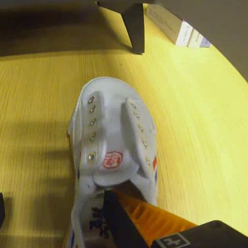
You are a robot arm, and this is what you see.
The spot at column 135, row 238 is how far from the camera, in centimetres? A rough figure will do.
9 centimetres.

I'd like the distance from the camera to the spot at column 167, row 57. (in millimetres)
355 millimetres.

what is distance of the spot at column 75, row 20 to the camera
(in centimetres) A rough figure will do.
41 centimetres.

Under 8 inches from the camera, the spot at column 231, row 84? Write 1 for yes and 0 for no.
0

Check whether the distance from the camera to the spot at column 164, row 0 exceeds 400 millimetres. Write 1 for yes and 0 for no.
0

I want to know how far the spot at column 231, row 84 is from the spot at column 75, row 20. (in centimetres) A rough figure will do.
36 centimetres.

